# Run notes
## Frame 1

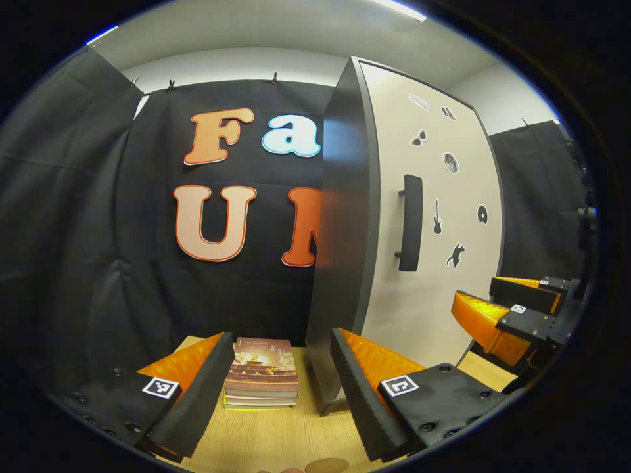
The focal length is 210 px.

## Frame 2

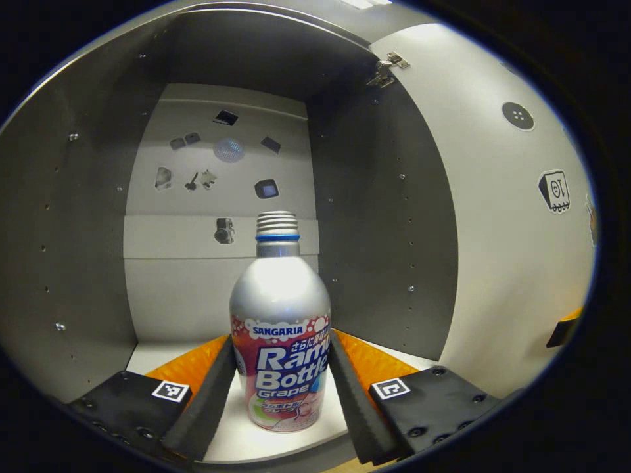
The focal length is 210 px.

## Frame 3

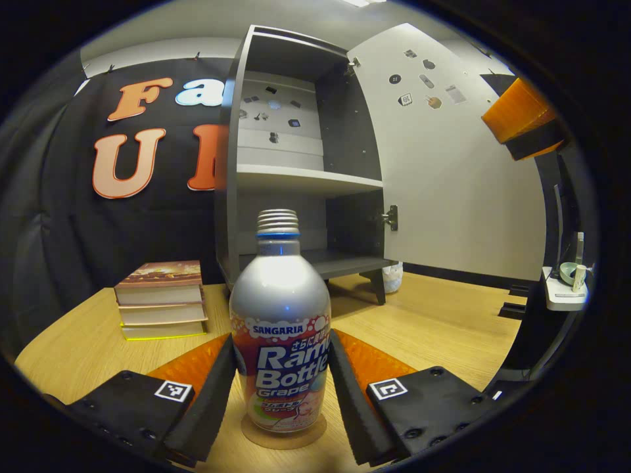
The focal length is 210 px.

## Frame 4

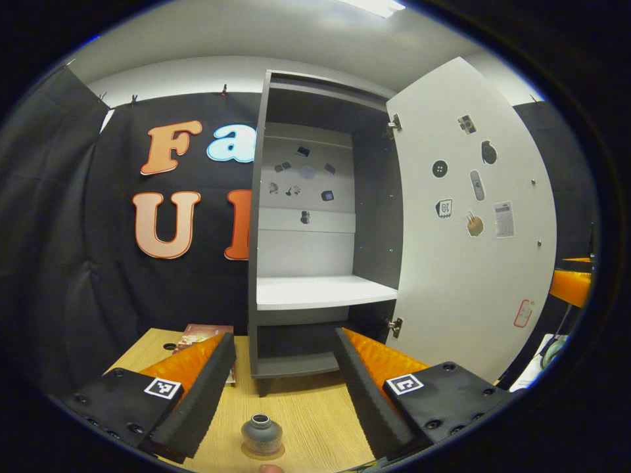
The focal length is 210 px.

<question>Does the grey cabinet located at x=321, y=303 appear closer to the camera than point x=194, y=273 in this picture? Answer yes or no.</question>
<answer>yes</answer>
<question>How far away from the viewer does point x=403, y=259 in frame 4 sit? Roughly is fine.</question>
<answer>480 millimeters</answer>
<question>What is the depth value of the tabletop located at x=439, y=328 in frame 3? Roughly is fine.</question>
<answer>352 millimeters</answer>
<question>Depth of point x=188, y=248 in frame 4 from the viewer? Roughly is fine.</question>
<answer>711 millimeters</answer>
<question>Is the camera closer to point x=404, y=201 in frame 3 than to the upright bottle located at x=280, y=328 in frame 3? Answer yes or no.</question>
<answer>no</answer>
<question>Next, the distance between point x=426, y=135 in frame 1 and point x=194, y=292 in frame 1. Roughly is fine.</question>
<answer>878 millimeters</answer>
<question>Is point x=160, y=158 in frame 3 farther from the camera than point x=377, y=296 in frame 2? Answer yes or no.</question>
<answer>yes</answer>
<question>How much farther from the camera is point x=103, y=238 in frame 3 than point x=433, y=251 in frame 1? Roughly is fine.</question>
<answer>177 millimeters</answer>
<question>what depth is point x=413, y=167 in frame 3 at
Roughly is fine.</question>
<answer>397 millimeters</answer>
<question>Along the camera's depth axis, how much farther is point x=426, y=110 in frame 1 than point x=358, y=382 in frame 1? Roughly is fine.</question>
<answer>208 millimeters</answer>
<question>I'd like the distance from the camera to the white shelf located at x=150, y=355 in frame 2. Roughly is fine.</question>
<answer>190 millimeters</answer>
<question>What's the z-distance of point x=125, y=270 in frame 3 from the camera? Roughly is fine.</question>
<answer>522 millimeters</answer>
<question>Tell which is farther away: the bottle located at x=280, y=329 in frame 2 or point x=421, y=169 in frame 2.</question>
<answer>point x=421, y=169 in frame 2</answer>
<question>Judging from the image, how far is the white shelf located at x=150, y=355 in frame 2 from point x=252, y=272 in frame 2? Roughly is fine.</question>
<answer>280 millimeters</answer>
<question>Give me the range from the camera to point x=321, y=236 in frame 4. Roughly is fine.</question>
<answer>693 millimeters</answer>
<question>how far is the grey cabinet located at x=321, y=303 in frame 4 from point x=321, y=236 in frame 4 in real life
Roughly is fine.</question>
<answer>324 millimeters</answer>
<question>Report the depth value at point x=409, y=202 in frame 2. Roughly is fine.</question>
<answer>240 millimeters</answer>
